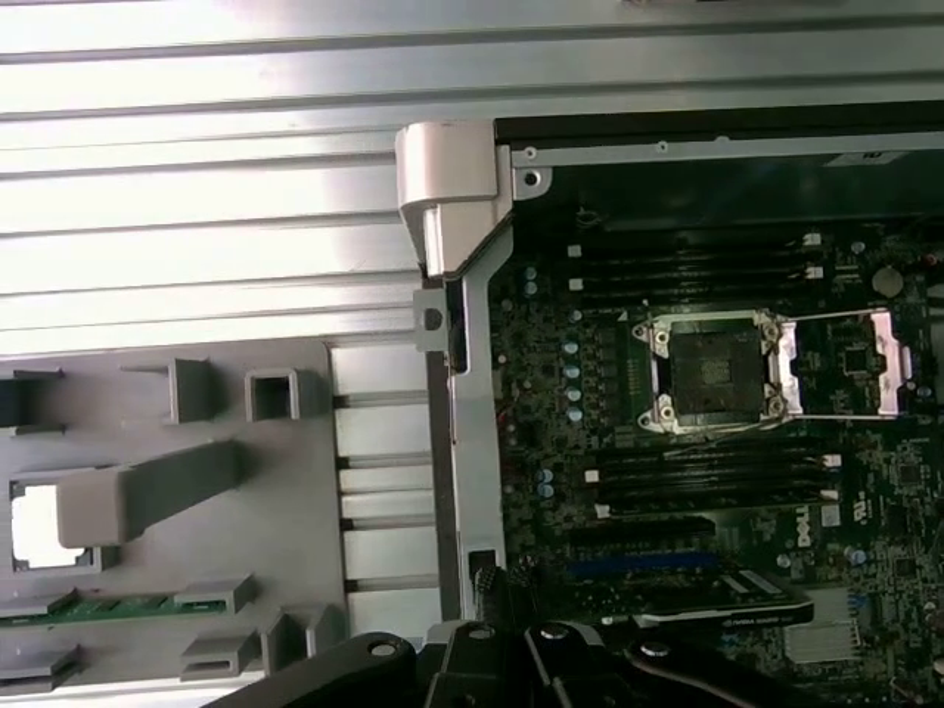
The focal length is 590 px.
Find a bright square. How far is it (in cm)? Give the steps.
Location: (37, 522)
Edges: (43, 486), (50, 567)
Size in the image = √((50 - 43)² + (567 - 486)²) = 81 px
Actual size ≈ 5.0 cm
Depth = focal length · actual size / size in the image = 590 · 5.0 / 81 = 36.4 cm
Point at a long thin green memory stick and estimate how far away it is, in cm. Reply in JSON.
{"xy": [118, 604], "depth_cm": 35.5}
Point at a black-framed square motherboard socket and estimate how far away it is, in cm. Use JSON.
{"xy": [708, 370], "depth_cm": 36.3}
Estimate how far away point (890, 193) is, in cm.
31.5
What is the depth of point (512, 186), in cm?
21.8
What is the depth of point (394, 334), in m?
0.382
